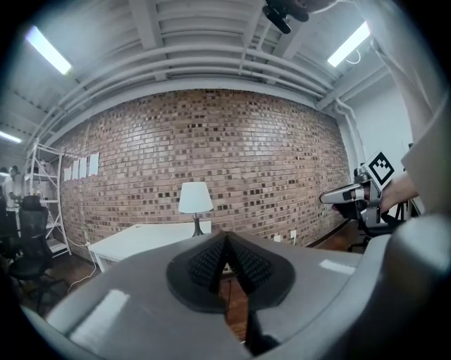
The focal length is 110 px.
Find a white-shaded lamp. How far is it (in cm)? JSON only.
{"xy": [194, 197], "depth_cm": 56.5}
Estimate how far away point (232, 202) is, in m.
1.056
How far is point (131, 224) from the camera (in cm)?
87.0
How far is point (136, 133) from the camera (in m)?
0.958
